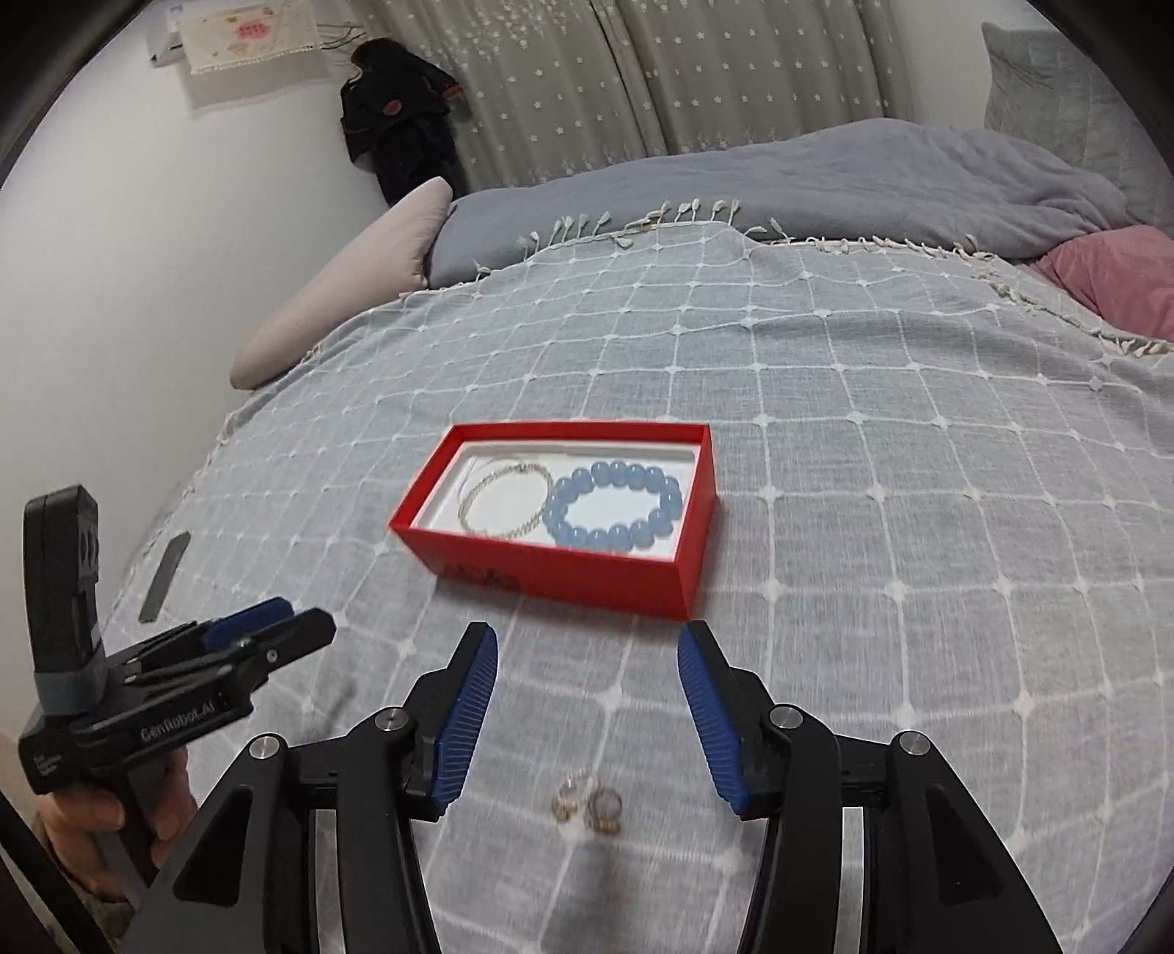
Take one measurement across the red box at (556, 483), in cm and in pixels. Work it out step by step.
True size ~ 11.0 cm
Edges: (539, 597), (566, 420)
Size in pixels = sqrt((566 - 539)**2 + (597 - 420)**2) = 179 px
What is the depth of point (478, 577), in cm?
27.4
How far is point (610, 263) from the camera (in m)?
0.602
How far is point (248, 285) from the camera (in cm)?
118.4
